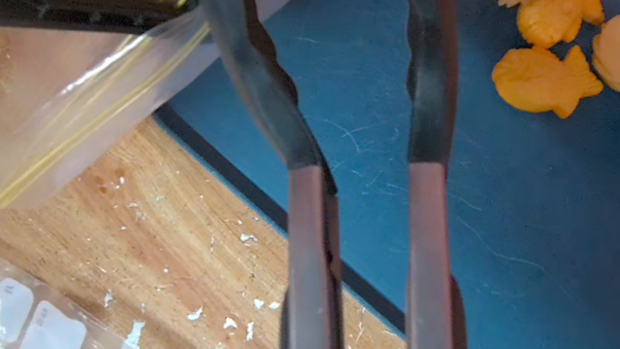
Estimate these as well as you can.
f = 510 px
Compared with 5 cm, is the orange fish cookie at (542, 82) wider? (yes/no)
No

left or right: which way should the orange fish cookie move to be centred horizontally in the shot?
Left

